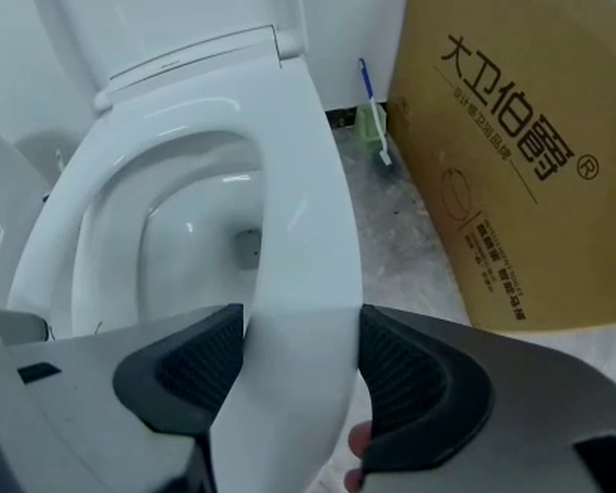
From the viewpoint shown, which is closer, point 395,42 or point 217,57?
point 217,57

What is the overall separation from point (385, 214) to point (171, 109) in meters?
0.568

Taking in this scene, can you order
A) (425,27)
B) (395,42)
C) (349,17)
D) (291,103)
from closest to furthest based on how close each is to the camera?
(291,103)
(425,27)
(349,17)
(395,42)

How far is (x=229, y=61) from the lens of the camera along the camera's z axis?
0.237 meters

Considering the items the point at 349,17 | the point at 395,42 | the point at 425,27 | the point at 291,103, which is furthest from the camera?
the point at 395,42

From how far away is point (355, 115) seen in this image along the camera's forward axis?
2.236ft

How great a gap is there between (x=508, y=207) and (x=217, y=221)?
0.537 metres

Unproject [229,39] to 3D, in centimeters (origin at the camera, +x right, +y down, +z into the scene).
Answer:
(-11.7, -29.1, 22.5)

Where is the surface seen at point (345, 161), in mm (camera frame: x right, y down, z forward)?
(122, -273, 682)

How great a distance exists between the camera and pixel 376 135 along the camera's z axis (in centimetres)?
65.6

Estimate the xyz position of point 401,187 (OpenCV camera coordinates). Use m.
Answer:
(0.288, -0.171, 0.639)

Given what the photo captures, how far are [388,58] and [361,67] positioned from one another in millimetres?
90

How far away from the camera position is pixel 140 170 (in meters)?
0.270

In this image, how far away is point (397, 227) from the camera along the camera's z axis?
1.987 feet

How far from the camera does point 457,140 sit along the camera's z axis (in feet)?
1.269

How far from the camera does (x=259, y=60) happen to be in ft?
0.797

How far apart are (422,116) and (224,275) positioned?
606mm

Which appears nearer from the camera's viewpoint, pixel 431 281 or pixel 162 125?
pixel 162 125

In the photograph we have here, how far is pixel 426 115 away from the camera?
45.9 cm

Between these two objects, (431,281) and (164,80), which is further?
(431,281)

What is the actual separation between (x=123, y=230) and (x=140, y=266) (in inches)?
2.35

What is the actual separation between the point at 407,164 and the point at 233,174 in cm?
54.0

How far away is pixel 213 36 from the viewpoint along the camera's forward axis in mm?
222
